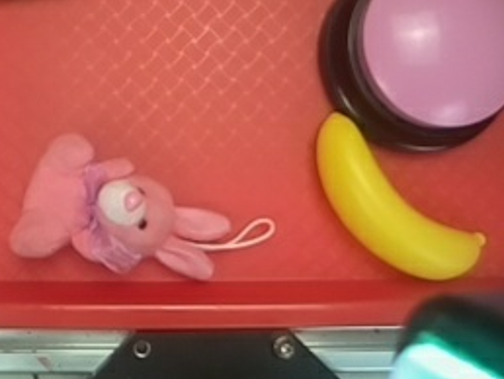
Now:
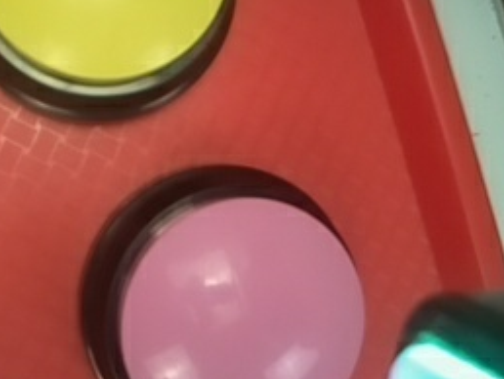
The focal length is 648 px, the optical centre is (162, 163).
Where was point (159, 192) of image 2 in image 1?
out of view
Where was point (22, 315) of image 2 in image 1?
[283, 19]
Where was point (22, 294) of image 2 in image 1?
[287, 6]
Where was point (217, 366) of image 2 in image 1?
[420, 54]
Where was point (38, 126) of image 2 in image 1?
out of view
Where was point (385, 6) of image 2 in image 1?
out of view
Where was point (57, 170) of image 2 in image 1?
out of view
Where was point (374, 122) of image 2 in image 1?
out of view
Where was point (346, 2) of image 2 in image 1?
out of view
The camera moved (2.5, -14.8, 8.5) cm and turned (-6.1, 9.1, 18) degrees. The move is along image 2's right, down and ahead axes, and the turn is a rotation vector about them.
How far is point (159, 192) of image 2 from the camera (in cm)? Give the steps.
Match in image 1: out of view, so can't triangulate
Depth: about 19.1 cm
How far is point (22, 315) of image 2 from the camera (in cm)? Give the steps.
Match in image 1: (283, 19)
Lens distortion: small
With the camera's turn undone = (283, 19) rotated by (6.1, -9.1, -18) degrees = (120, -68)
Parallax in y = -68 - 315 = -383 px
Pixels from centre = -68 - 163 = -231 px
Depth = (focal length * move down - pixels from centre * move ahead) / parallax = (648 * (-14.8) - (-231) * 8.5) / (-383) = (-9590.4 - (-1963.5)) / (-383) = -7626.9 / (-383) = 19.9 cm
